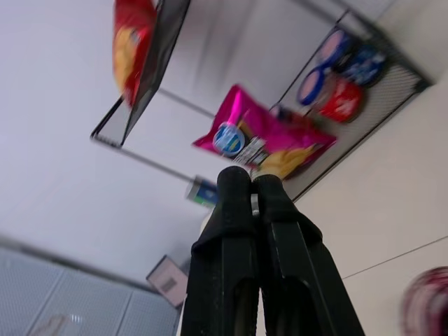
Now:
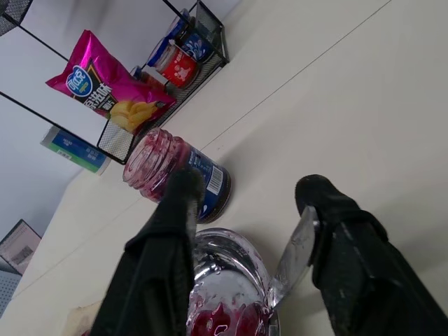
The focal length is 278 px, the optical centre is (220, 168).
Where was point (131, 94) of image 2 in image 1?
[285, 143]
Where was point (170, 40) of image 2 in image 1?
[325, 70]
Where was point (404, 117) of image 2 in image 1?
out of view
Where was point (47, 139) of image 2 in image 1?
[192, 193]
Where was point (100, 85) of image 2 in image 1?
[252, 139]
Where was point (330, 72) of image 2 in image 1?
out of view
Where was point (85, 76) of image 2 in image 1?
[235, 133]
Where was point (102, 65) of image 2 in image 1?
[252, 118]
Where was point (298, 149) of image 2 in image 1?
out of view
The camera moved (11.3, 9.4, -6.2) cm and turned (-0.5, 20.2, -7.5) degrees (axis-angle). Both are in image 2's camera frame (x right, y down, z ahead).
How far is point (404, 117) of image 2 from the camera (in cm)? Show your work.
Match in image 1: out of view, so can't triangulate
Estimated depth: about 16.8 cm
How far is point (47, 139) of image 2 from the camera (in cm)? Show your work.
Match in image 1: (192, 193)
Lens distortion: small
Corrected for the turn = (192, 193) rotated by (0.5, -20.2, 7.5) degrees = (82, 182)
Disparity in y = 182 - 139 = 43 px
Pixels from centre = 182 - 168 = 14 px
Depth = (focal length * move down - pixels from centre * move ahead) / disparity = (278 * 9.4 - 14 * (-6.2)) / 43 = (2613.2 - (-86.8)) / 43 = 2700 / 43 = 62.8 cm
